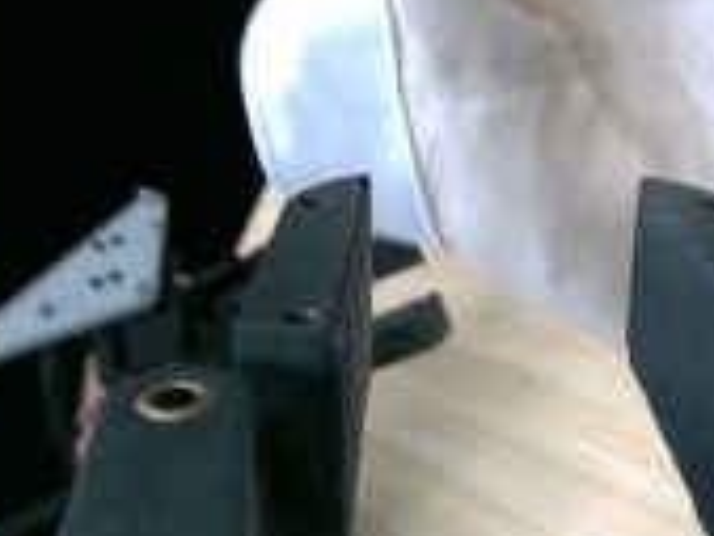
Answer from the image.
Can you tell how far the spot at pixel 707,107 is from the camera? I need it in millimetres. 165
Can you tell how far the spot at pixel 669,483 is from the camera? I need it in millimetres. 340
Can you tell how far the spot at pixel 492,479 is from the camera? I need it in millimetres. 406
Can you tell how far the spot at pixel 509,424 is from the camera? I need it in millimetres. 409
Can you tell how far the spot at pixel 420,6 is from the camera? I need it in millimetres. 154
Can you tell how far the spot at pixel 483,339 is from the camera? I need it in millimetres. 438
